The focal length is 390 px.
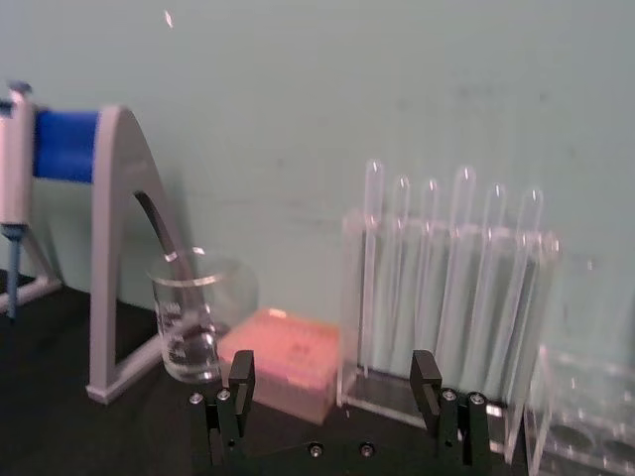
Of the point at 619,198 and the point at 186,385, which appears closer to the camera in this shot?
the point at 619,198

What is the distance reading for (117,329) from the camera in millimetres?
502

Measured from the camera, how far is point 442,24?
30.6cm

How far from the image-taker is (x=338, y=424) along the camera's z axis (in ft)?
1.156

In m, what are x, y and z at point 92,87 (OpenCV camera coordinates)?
(-0.271, -0.184, 0.473)

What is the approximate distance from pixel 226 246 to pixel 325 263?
0.127 metres

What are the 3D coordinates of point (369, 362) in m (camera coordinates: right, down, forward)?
(0.059, 0.134, 0.422)

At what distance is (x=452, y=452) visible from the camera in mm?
117

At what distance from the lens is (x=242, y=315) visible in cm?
47.4

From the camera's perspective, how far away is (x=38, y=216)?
59.6cm

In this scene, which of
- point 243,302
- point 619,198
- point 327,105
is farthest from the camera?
point 243,302

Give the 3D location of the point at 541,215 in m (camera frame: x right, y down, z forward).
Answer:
(0.186, -0.019, 0.319)

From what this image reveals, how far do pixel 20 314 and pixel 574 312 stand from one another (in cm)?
65.9

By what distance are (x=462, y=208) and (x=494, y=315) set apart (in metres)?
0.104

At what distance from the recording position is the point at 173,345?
39.2 cm

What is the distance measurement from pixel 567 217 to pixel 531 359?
0.408 feet

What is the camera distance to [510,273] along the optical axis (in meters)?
0.334

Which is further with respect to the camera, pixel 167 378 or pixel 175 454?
pixel 167 378

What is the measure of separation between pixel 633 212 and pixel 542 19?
0.159m

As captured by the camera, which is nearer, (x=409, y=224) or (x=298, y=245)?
(x=409, y=224)

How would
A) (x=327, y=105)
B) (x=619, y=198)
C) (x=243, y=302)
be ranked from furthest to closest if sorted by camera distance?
1. (x=243, y=302)
2. (x=327, y=105)
3. (x=619, y=198)

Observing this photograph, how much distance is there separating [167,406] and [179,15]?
391 millimetres

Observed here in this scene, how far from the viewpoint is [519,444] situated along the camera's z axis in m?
0.329
